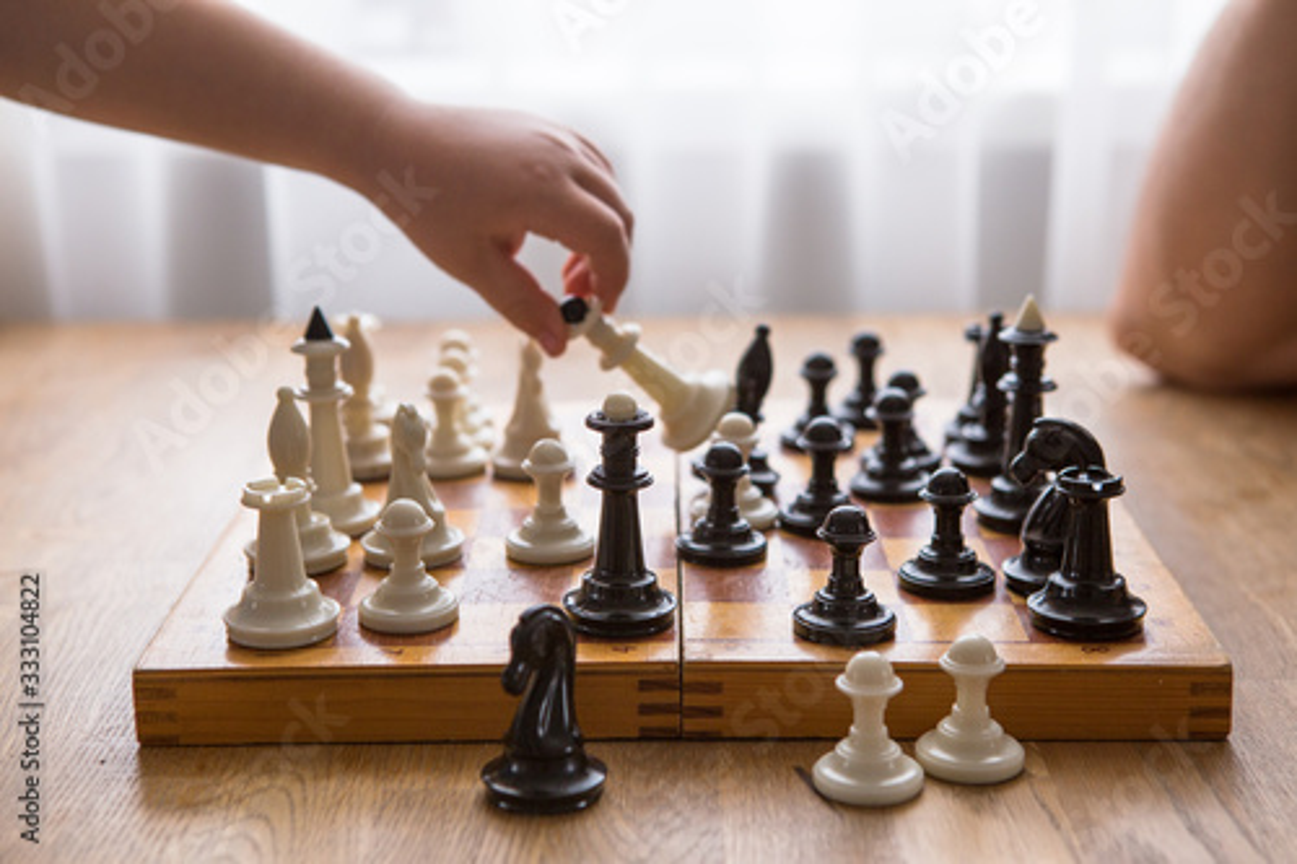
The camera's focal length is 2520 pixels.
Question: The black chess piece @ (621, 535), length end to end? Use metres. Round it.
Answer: Approximately 0.07 m

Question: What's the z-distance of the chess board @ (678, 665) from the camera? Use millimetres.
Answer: Approximately 691 mm

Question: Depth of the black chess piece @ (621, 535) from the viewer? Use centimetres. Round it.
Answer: Approximately 72 cm

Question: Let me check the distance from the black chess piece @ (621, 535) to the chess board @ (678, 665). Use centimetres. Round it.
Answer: Approximately 5 cm

